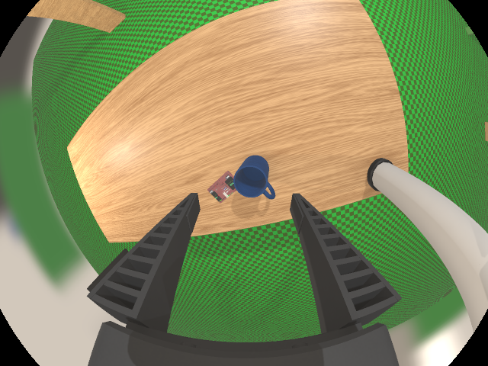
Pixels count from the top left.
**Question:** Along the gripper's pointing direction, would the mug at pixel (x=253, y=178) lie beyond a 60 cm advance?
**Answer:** No.

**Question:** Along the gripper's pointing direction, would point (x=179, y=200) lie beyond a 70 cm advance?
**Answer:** No.

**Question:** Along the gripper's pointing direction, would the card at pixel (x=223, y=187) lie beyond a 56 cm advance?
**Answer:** No.

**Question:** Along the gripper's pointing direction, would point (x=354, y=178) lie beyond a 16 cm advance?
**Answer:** Yes.

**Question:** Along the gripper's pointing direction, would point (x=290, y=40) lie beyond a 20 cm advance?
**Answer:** Yes.

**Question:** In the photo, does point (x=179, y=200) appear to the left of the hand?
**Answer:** Yes.

